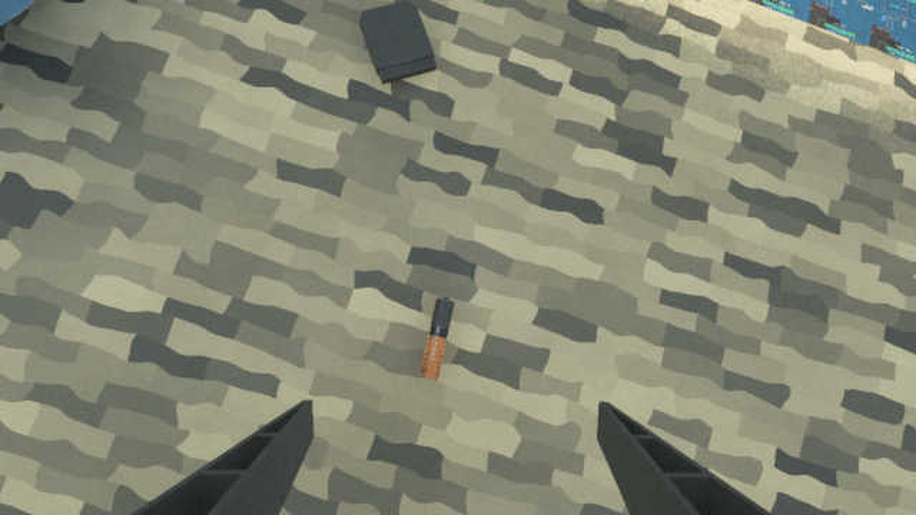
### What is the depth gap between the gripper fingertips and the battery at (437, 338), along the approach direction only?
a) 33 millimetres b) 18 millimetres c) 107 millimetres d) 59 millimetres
c

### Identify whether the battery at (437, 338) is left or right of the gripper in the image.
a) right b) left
b

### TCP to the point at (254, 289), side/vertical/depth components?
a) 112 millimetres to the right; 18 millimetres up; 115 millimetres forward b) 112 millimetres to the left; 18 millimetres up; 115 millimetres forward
b

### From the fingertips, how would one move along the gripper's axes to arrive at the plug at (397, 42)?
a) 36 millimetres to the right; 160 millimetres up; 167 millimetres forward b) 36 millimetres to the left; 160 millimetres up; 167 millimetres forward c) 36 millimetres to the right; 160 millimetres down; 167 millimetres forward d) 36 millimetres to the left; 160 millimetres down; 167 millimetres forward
b

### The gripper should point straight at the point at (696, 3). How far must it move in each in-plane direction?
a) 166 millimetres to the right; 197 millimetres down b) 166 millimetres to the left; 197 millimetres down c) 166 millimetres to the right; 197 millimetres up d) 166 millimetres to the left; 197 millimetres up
c

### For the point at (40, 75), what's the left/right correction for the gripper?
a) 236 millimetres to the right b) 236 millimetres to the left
b

